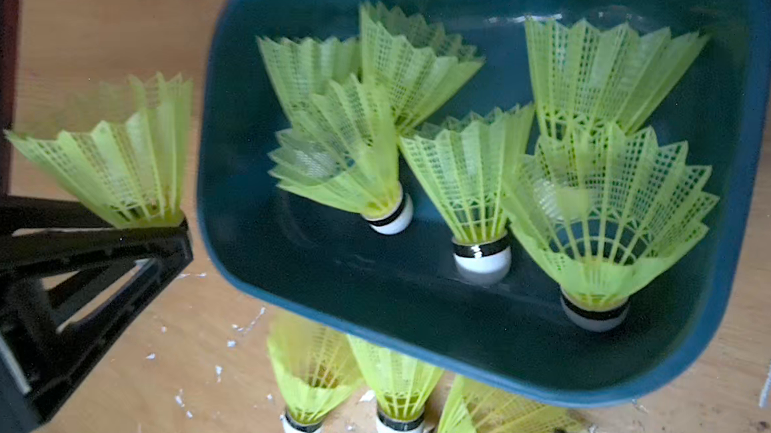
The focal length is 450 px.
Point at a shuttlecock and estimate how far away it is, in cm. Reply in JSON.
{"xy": [464, 155], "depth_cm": 18.5}
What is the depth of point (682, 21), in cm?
17.3
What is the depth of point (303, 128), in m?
0.23
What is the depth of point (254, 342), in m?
0.32
